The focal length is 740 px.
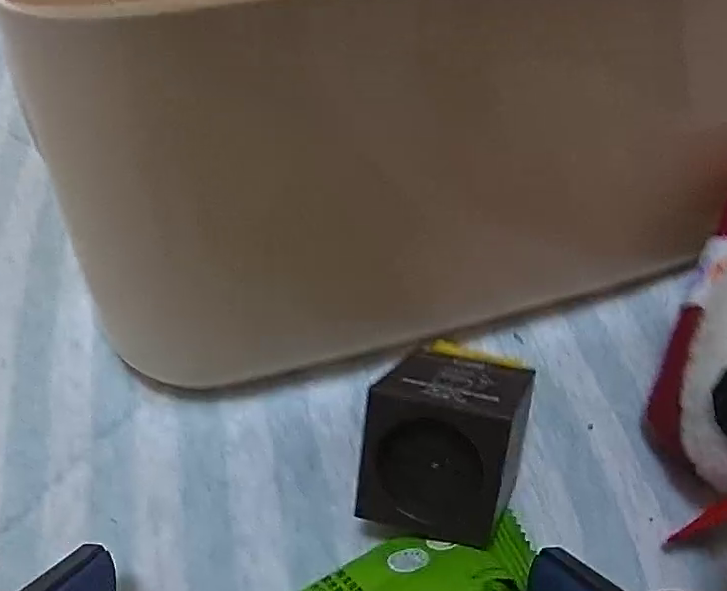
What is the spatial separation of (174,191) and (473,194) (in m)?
0.071

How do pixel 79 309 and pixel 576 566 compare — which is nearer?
pixel 576 566

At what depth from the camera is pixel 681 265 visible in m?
0.251

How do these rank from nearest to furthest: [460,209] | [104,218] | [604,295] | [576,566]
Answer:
[576,566] < [104,218] < [460,209] < [604,295]

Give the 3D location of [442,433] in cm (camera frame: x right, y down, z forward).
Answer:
(1.7, 2.9, 15.6)

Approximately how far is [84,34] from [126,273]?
6.4cm

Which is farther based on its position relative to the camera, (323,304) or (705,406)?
(323,304)

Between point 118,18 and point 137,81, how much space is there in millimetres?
13

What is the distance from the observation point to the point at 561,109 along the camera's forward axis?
167mm

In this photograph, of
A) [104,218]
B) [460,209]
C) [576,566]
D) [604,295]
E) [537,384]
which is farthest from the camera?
[604,295]

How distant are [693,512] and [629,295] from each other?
0.274ft

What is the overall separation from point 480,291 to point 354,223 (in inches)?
2.11

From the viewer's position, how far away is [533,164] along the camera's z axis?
17.7cm

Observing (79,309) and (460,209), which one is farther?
(79,309)

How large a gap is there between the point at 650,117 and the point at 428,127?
0.067m

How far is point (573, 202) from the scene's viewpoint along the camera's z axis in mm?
194

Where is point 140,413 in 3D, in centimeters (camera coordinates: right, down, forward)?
(-6.1, 3.2, 19.6)

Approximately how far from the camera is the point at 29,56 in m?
0.131

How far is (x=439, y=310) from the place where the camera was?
0.208 m

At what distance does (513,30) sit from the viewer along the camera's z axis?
0.475ft

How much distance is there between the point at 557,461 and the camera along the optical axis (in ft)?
0.626

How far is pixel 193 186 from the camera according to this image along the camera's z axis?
0.149m

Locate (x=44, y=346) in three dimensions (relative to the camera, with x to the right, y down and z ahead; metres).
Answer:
(-0.096, 0.014, 0.210)
